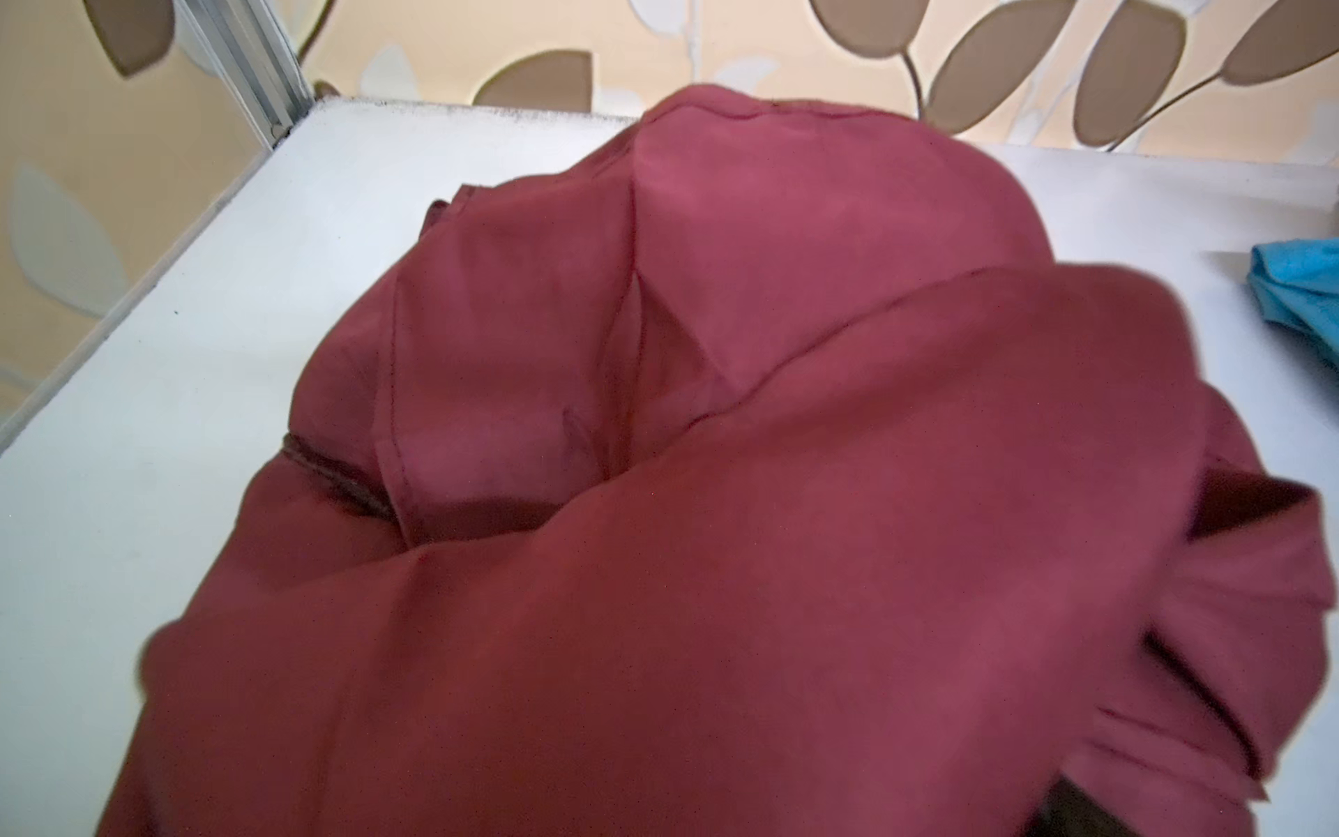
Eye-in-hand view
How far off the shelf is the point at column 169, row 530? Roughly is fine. about 0.00 meters
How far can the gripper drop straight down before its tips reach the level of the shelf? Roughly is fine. about 0.06 meters
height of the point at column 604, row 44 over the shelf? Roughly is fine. about 0.04 meters
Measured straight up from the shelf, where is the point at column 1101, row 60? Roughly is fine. about 0.05 meters
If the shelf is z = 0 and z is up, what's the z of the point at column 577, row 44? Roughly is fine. about 0.03 meters
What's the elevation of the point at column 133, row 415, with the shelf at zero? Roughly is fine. about 0.00 meters
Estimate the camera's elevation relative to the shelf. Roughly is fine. about 0.17 meters
